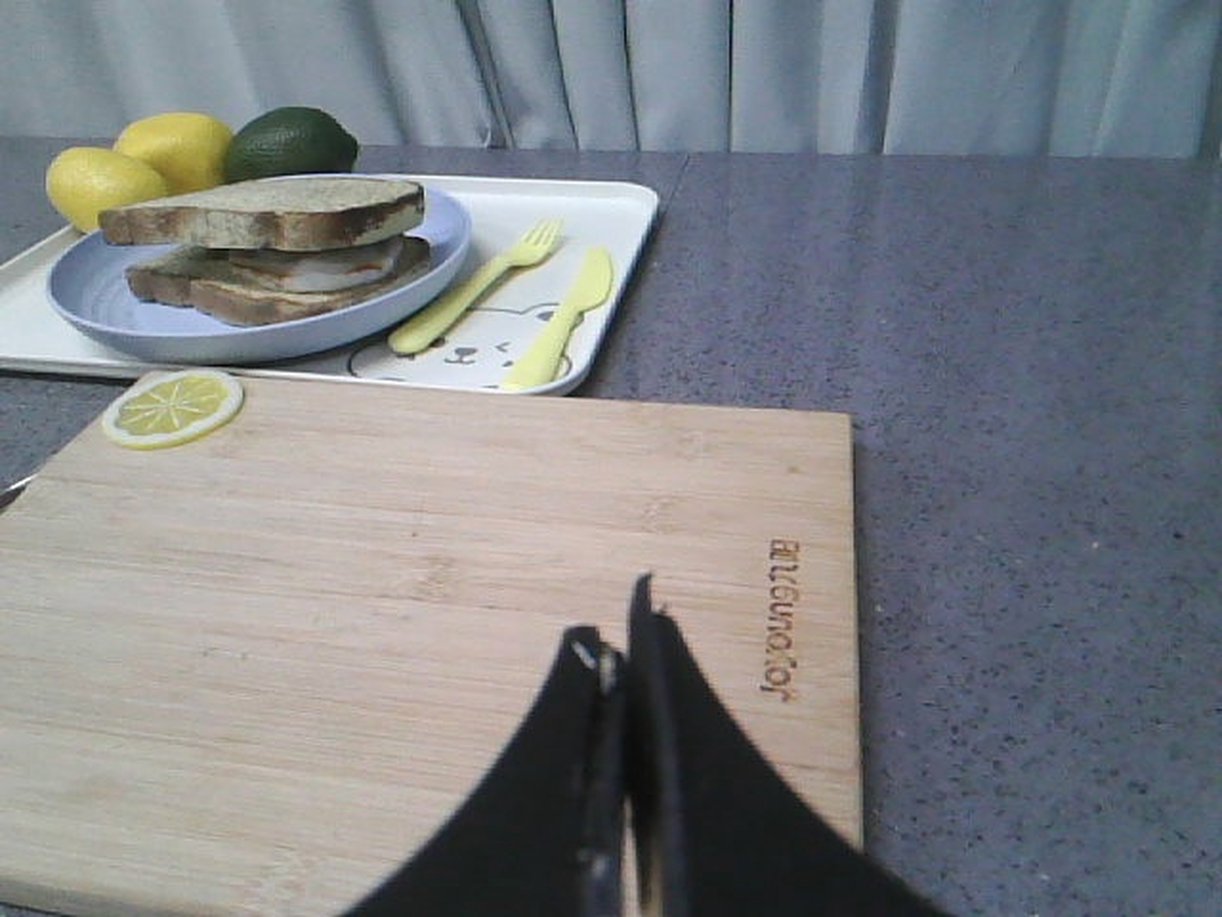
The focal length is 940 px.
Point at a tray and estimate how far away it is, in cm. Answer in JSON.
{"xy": [608, 214], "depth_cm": 61.0}
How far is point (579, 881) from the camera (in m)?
0.065
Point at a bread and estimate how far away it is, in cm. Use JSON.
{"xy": [302, 211], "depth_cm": 45.1}
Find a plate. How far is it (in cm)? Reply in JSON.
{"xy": [86, 285], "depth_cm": 51.5}
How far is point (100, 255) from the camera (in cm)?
53.3
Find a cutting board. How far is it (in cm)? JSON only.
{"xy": [281, 625], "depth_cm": 31.1}
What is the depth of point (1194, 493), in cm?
36.8
